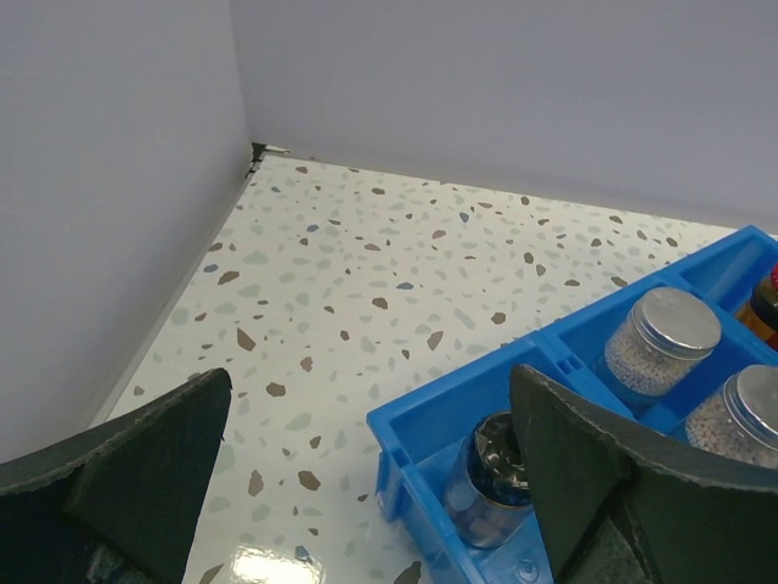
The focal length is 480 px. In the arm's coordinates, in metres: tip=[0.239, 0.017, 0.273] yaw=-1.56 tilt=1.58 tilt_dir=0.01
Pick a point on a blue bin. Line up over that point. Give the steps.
Blue bin: at (419, 449)
Spot straight below the gripper: (355, 572)
Error right in the image ≈ 0.046 m
Error up in the image ≈ 0.082 m
Image right, in the arm's axes = (cos(yaw), sin(yaw)) = (cos(-1.56), sin(-1.56)) = (0.011, -1.000)
Image up, in the arm's axes = (-sin(yaw), cos(yaw)) = (1.000, 0.011)
Move = error right × image right + error up × image up = 0.046 × (0.011, -1.000) + 0.082 × (1.000, 0.011) = (0.083, -0.045) m
New position = tip + move = (0.239, 0.017) + (0.083, -0.045) = (0.322, -0.028) m
Length of the move = √(0.083² + (-0.045)²) = 0.094 m
Lined up before moving (within 0.02 m)? 0.094 ≥ 0.02, so no
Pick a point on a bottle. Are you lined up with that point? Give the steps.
Bottle: at (757, 313)
Spot straight below the gripper: (355, 572)
Error right in the image ≈ 0.344 m
Error up in the image ≈ 0.185 m
Image right, in the arm's axes = (cos(yaw), sin(yaw)) = (cos(-1.56), sin(-1.56)) = (0.011, -1.000)
Image up, in the arm's axes = (-sin(yaw), cos(yaw)) = (1.000, 0.011)
Move = error right × image right + error up × image up = 0.344 × (0.011, -1.000) + 0.185 × (1.000, 0.011) = (0.189, -0.342) m
New position = tip + move = (0.239, 0.017) + (0.189, -0.342) = (0.428, -0.325) m
Length of the move = √(0.189² + (-0.342)²) = 0.391 m
Lined up (within 0.02 m)? 0.391 ≥ 0.02, so no
